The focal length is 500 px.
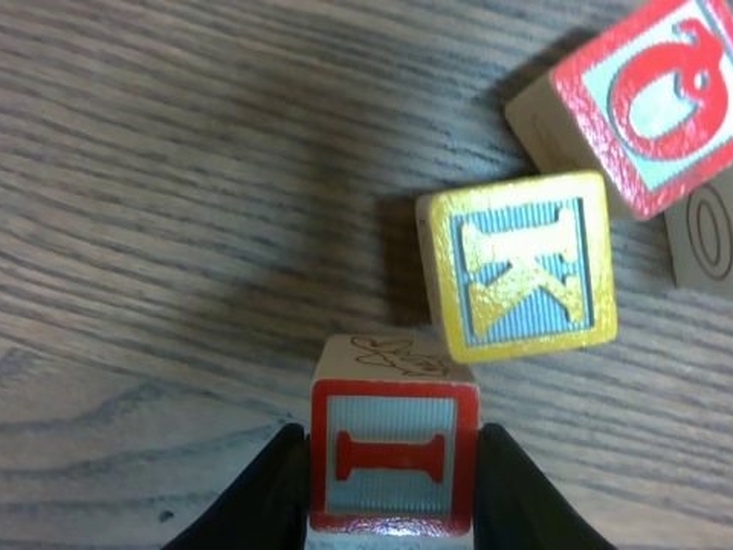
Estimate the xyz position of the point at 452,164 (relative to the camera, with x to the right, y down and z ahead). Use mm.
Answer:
(19, -25, 111)

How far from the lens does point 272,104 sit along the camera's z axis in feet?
0.363

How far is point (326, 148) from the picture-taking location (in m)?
0.111

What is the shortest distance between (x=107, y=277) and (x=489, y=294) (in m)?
0.087

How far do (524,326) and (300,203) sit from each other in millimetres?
57

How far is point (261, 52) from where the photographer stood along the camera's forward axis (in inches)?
4.30

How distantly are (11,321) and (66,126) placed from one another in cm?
4.8

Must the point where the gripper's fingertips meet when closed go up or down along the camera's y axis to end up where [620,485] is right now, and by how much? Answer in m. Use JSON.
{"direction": "down", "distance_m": 0.018}

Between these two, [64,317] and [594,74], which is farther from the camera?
[64,317]

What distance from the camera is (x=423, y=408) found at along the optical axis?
3.37 inches

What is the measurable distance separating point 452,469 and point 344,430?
0.020 m

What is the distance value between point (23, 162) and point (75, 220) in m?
0.017

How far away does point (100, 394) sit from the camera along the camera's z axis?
12.0 centimetres

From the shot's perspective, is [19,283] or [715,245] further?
[19,283]

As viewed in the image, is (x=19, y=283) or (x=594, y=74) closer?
(x=594, y=74)

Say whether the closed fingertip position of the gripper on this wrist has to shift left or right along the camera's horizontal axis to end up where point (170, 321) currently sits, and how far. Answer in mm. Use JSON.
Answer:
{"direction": "left", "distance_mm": 48}

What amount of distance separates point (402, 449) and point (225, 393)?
5.2 cm

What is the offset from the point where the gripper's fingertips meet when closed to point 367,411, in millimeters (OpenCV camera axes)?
(-2, -10, -9)

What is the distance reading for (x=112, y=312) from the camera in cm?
11.8

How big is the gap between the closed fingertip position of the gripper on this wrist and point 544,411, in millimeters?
46

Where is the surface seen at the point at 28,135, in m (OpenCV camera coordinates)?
(-0.076, -0.031, 0.113)

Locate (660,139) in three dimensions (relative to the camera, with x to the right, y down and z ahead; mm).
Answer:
(48, -22, 79)

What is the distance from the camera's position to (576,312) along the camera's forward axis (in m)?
0.083

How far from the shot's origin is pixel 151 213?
11.5 centimetres

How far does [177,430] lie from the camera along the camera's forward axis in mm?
121
